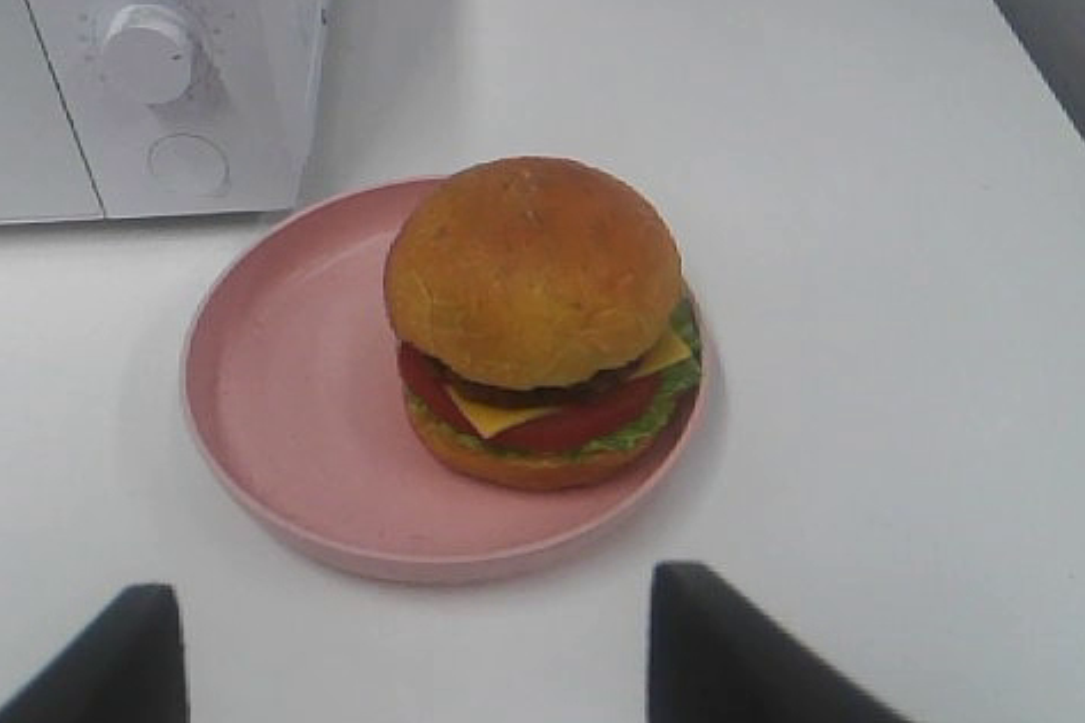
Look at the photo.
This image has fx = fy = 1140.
**In this photo, which way should my eyes move to go from the round button at (191, 166) to the burger, right or left?**
right

**If the round button at (191, 166) were exchanged with the burger, would the round button at (191, 166) have to travel leftward in the camera's view?**
no

**Which of the round button at (191, 166) or the burger has the larger y coordinate if y increases upward in the image?**
the round button

**In a coordinate system for this image where y increases upward, would the burger get a higher y value than the round button at (191, 166)?**
no

**If a hook dragged the plate at (292, 389) horizontally until it reached the nearer side edge of the picture, would it move right or left?**
left

